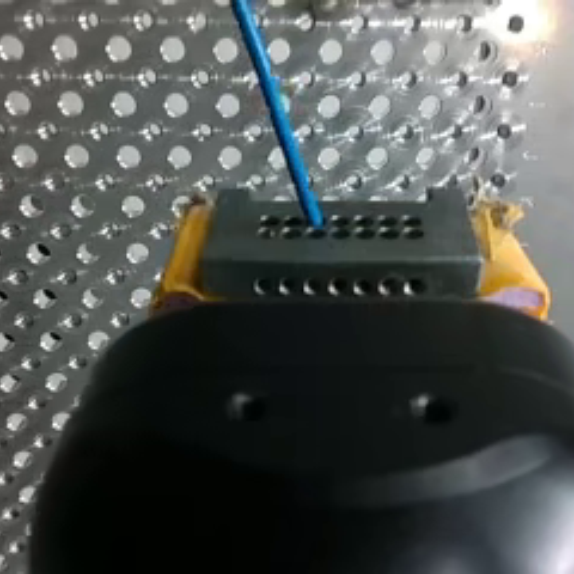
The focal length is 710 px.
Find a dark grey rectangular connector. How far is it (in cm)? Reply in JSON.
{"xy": [393, 247], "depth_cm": 11.1}
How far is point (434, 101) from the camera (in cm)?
28.7
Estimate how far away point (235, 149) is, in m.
0.288
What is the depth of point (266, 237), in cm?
11.5
